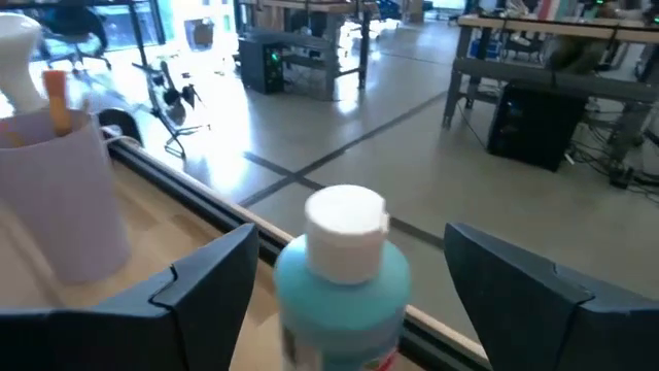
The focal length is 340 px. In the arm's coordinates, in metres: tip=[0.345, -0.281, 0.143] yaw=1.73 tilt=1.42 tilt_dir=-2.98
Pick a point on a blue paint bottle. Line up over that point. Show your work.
Blue paint bottle: at (342, 283)
Spot straight below the gripper: (359, 238)
Offset right in the picture ≈ -0.006 m
Offset up in the picture ≈ -0.008 m
Picture right, in the arm's axes = (cos(yaw), sin(yaw)) = (cos(1.73), sin(1.73)) = (-0.159, 0.987)
Picture up, in the arm's axes = (-sin(yaw), cos(yaw)) = (-0.987, -0.159)
Move = offset right * picture right + offset up * picture up = -0.006 * (-0.159, 0.987) + (-0.008) * (-0.987, -0.159) = (0.009, -0.005) m
New position = tip + move = (0.345, -0.281) + (0.009, -0.005) = (0.354, -0.286) m
Distance to move = sqrt(0.009^2 + (-0.005)^2) = 0.010 m
Lined up before moving (within 0.02 m)? 0.010 < 0.02, so yes
